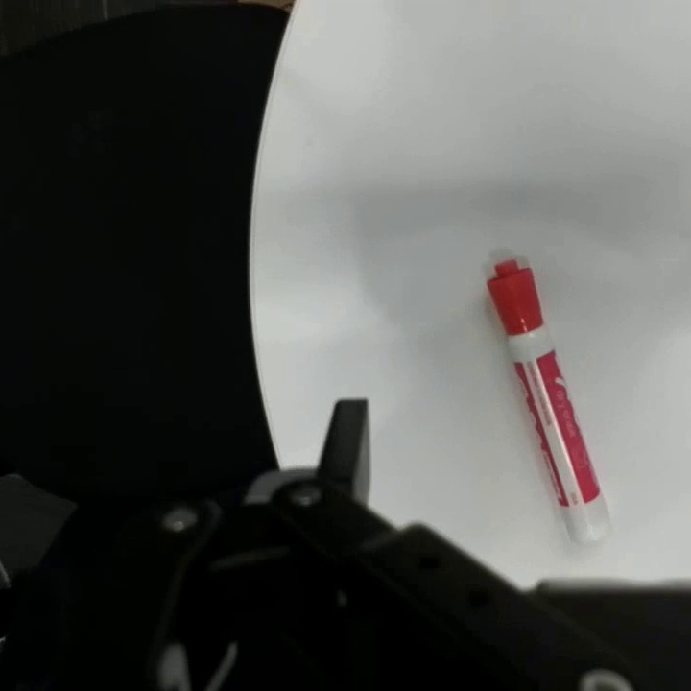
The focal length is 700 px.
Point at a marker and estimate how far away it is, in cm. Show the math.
Pixel: (514, 291)
Edge pixels: (504, 261), (593, 540)
Size in the image = sqrt((593 - 504)^2 + (540 - 261)^2) = 293 px
True size ≈ 12.2 cm
Distance = focal length * true size / size in the image = 700 * 12.2 / 293 = 29.1 cm
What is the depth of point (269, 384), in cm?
32.5
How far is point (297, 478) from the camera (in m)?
0.119
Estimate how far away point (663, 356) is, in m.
0.284
